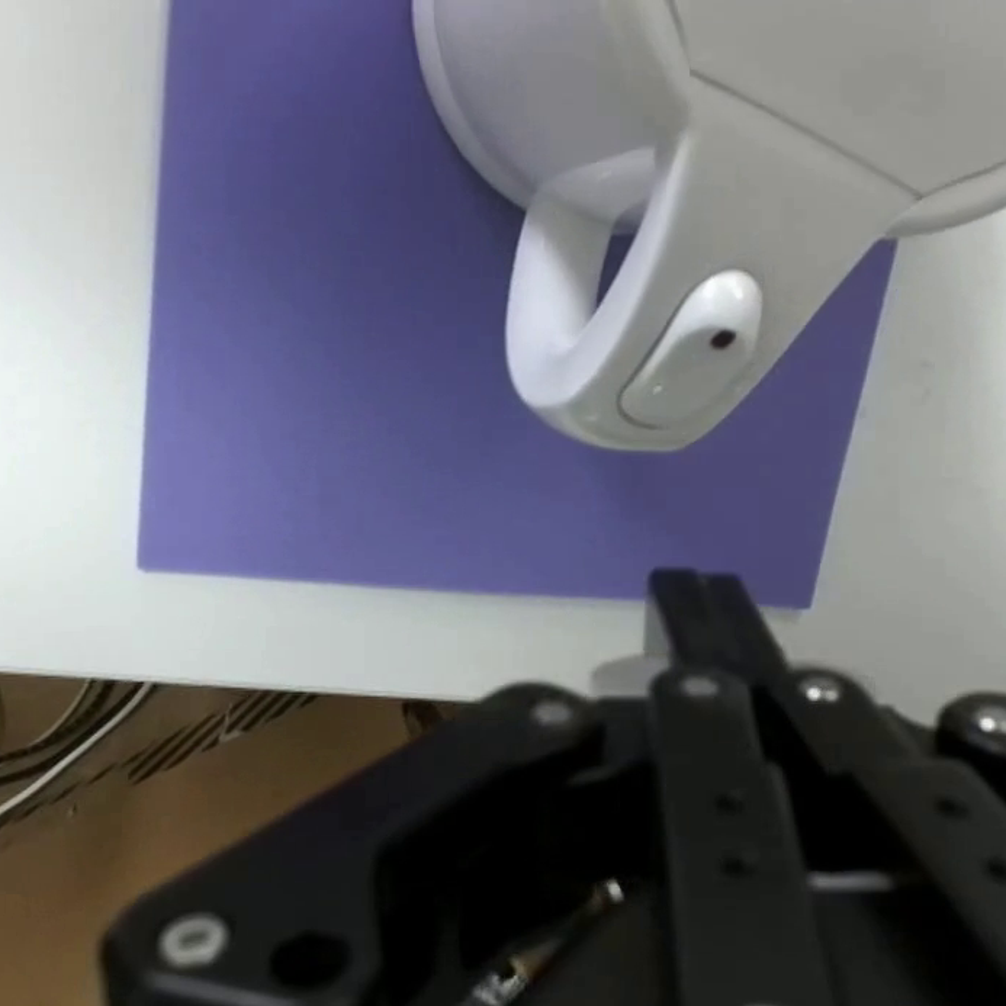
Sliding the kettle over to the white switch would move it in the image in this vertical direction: down.
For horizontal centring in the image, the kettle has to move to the left.
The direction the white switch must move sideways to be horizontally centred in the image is left.
